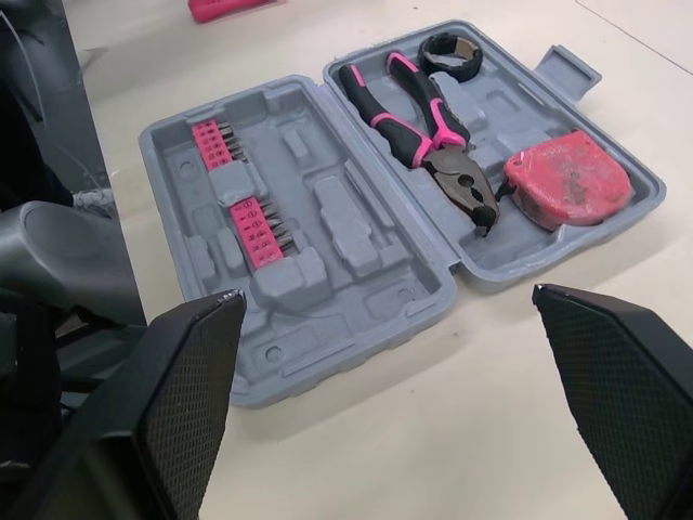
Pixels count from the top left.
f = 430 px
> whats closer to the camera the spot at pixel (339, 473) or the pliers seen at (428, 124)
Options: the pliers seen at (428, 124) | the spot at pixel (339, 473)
the spot at pixel (339, 473)
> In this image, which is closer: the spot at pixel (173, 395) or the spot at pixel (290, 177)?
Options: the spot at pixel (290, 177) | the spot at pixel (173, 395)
the spot at pixel (173, 395)
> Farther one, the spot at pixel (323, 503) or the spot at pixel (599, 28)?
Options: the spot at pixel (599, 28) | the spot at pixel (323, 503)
the spot at pixel (599, 28)
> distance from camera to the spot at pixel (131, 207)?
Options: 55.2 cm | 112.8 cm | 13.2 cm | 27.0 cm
27.0 cm
